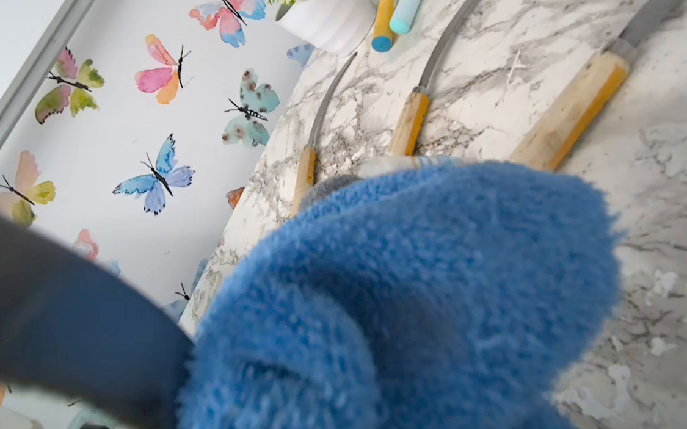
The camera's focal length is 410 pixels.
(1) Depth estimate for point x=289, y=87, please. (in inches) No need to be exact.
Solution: Roughly 33 inches from the viewpoint.
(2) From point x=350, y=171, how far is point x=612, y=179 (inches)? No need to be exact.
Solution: My estimate is 10 inches.
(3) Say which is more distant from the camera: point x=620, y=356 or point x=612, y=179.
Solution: Point x=612, y=179 lies farther out.
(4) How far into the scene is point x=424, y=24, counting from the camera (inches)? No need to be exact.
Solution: Maybe 18 inches.
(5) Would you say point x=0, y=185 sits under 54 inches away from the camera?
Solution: Yes.
